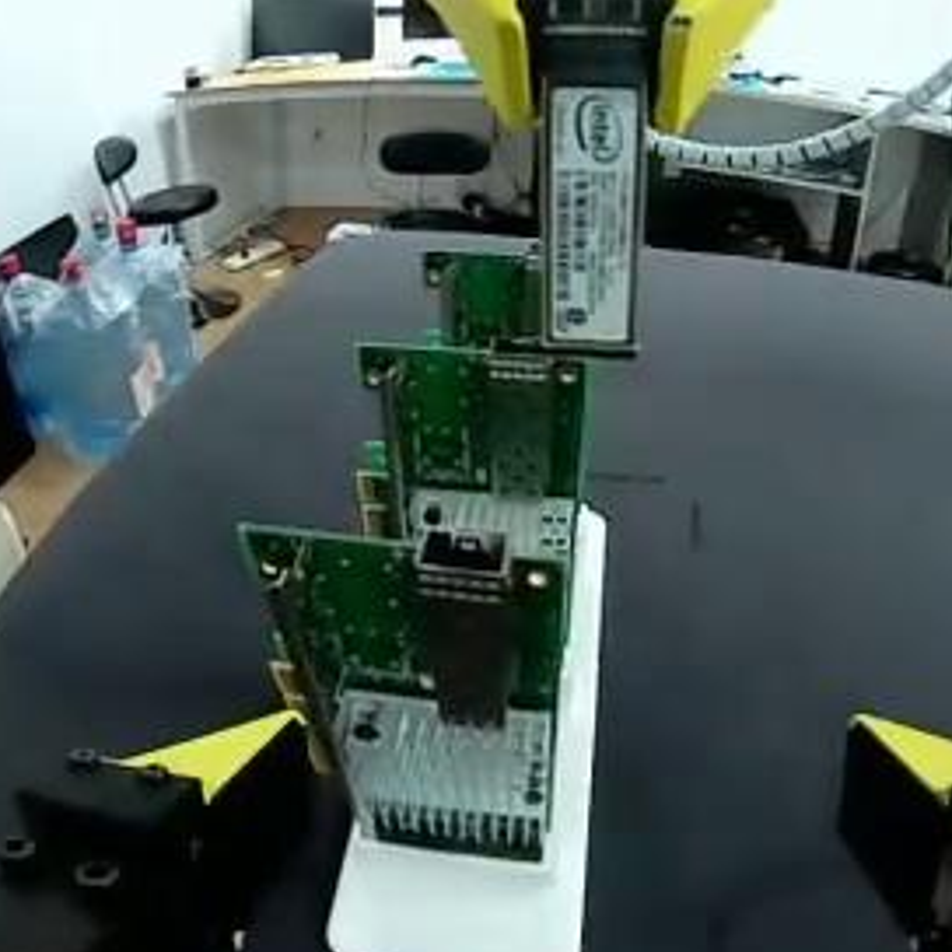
width (the white label at x=589, y=124) (mm)	14
closer one (the white label at x=589, y=124, the white holder at x=474, y=922)	white label
est. distance the white label at x=589, y=124 to the white holder at x=474, y=922 (mm)	222
